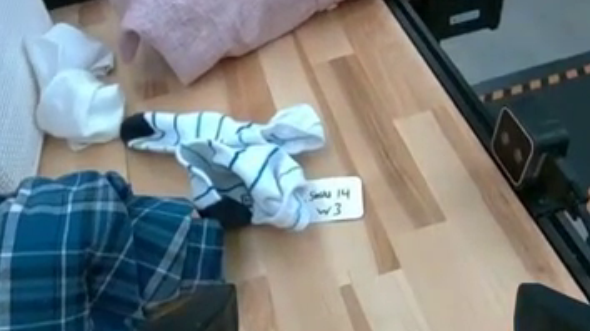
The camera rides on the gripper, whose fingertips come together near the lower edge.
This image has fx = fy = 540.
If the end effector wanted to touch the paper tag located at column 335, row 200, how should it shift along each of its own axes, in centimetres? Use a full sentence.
In gripper coordinates, the offset from the fingertips to the paper tag located at column 335, row 200 is 0.3 cm to the left, 6.7 cm down and 28.7 cm forward.
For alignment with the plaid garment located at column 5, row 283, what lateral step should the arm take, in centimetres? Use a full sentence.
The left/right displacement of the plaid garment located at column 5, row 283 relative to the tool tip is 16.8 cm to the left.
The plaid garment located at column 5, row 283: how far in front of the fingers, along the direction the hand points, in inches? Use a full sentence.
The forward offset of the plaid garment located at column 5, row 283 from the gripper's fingertips along the gripper's axis is 5.6 in.
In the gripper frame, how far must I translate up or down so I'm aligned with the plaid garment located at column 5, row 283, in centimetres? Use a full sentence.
In the gripper's frame, the vertical correction needed to align with the plaid garment located at column 5, row 283 is 6.4 cm down.
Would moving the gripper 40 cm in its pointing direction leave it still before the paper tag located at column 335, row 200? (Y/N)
N
